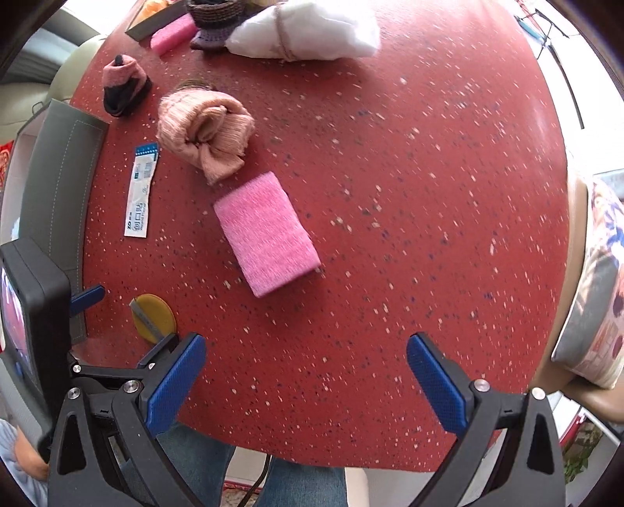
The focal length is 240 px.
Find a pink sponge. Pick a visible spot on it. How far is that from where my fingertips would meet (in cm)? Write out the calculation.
Where the fingertips would meet: at (307, 332), depth ≈ 12.9 cm
Pink sponge: at (272, 245), depth ≈ 14.4 cm
Ahead = object depth - fingertip depth = 14.4 - 12.9 = 1.5 cm
Right of the fingertips ≈ -2.2 cm
Down from the fingertips ≈ -4.9 cm
Distance = sqrt(ahead^2 + right^2 + down^2) = sqrt(1.5^2 + (-2.2)^2 + (-4.9)^2) = 5.6 cm
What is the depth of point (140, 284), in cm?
18.3
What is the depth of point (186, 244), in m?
0.173
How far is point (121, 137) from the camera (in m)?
0.171
